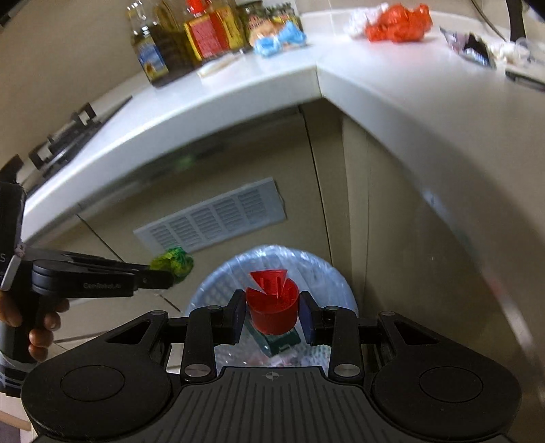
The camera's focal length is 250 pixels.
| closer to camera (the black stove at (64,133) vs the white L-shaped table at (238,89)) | the white L-shaped table |
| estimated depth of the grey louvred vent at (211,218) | 37.0 centimeters |
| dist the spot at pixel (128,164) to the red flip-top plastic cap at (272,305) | 23.9 centimeters |
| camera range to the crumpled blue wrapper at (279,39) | 31.8 centimeters |
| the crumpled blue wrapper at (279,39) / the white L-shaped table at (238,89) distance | 19.1 centimeters |
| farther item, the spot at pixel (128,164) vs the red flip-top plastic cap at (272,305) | the spot at pixel (128,164) |
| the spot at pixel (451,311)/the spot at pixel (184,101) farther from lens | the spot at pixel (184,101) |
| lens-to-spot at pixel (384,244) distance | 29.4 centimeters |
